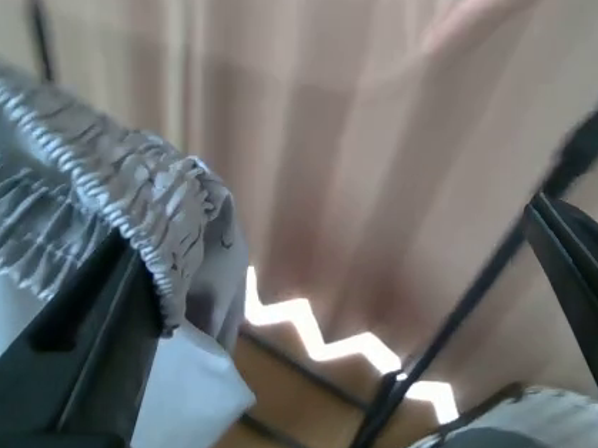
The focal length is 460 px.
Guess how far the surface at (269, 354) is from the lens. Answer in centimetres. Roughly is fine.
Approximately 107 centimetres.
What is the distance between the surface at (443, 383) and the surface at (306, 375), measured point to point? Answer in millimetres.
Around 306 millimetres.
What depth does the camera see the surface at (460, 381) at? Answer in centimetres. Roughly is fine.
Estimated at 91 centimetres.
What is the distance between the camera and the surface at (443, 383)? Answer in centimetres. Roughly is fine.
The depth is 96 centimetres.
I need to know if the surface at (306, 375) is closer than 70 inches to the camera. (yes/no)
Yes.
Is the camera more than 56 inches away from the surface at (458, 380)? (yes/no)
No.
